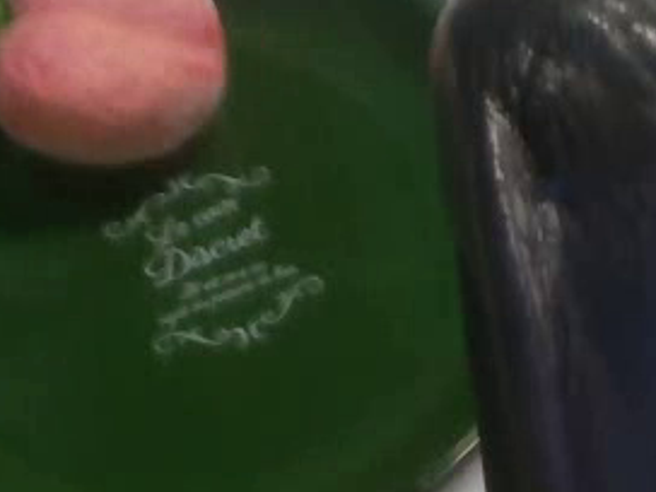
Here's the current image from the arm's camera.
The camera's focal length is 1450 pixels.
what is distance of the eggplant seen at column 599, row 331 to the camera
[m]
About 0.172 meters
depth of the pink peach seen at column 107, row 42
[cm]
About 42.6 centimeters
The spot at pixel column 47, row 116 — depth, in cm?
About 42.6 centimeters
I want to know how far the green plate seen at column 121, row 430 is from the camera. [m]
About 0.408 meters
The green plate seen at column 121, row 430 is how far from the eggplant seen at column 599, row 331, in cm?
About 25.5 centimeters
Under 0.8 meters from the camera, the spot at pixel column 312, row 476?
Yes
